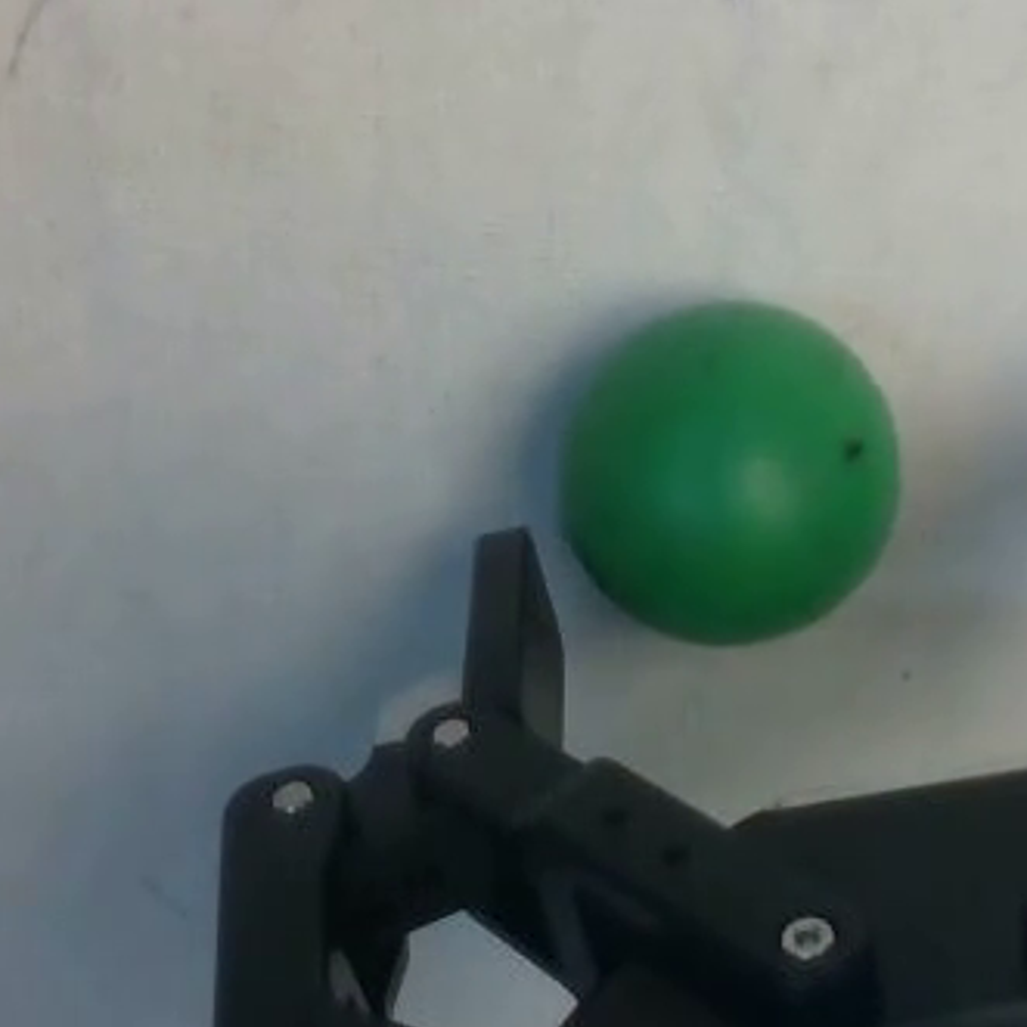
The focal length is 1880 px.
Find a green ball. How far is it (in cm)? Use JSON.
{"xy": [733, 476], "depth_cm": 22.6}
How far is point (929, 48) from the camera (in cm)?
23.6
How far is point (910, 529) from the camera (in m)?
0.276
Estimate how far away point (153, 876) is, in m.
0.290
